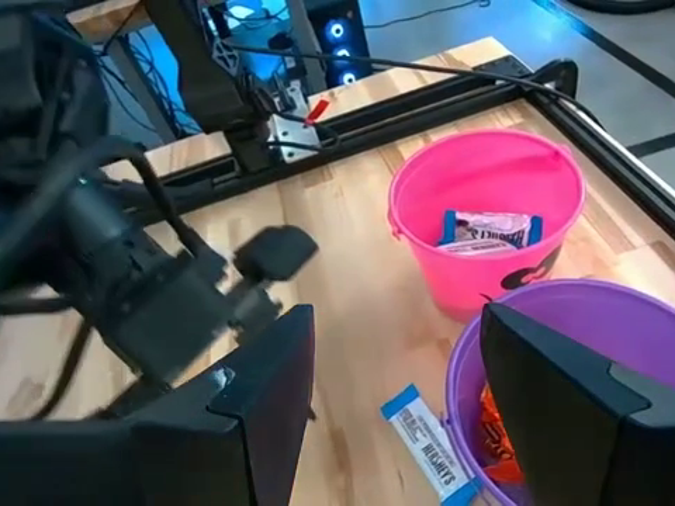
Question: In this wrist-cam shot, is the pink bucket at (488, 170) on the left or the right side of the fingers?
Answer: Right

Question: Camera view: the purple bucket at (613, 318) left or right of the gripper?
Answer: Right

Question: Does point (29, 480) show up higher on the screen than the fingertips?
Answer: No

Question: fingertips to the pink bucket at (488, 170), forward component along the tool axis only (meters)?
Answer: 0.32 m

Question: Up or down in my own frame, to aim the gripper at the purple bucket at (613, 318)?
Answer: Down

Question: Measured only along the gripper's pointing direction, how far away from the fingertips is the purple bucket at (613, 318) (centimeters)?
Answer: 16 cm

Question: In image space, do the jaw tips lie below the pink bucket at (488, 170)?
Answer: Yes

